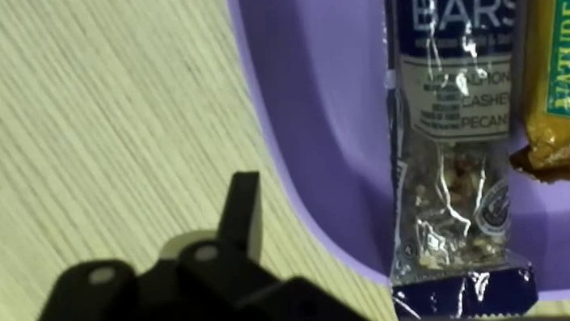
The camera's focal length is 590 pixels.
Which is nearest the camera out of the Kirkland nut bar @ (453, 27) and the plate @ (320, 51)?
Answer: the Kirkland nut bar
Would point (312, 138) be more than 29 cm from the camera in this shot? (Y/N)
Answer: N
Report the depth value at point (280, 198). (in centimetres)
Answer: 22.4 cm
